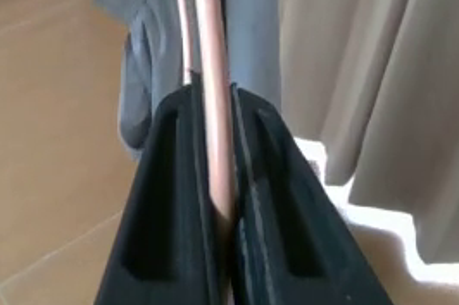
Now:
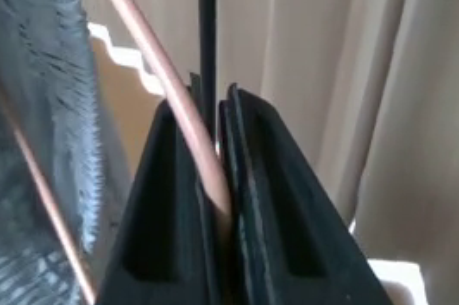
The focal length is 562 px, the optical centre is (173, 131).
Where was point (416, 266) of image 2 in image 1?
[410, 216]
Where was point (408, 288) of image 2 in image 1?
[399, 236]
